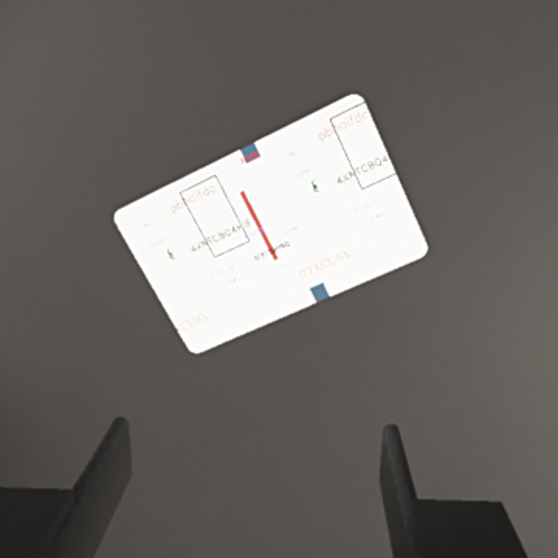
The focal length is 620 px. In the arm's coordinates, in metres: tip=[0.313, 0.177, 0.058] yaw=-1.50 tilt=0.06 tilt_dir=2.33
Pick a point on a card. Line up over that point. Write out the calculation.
Card: pixel (275, 227)
Where the gripper would land: (290, 290)
Error right in the image ≈ -0.005 m
Error up in the image ≈ 0.021 m
Image right, in the arm's axes = (cos(yaw), sin(yaw)) = (cos(-1.50), sin(-1.50)) = (0.071, -0.997)
Image up, in the arm's axes = (-sin(yaw), cos(yaw)) = (0.997, 0.071)
Move = error right × image right + error up × image up = -0.005 × (0.071, -0.997) + 0.021 × (0.997, 0.071) = (0.021, 0.006) m
Goal = tip + move = (0.313, 0.177) + (0.021, 0.006) = (0.334, 0.183) m
Distance to move = √(0.021² + 0.006²) = 0.022 m
Lined up to begin with (within 0.02 m)? 0.022 ≥ 0.02, so no
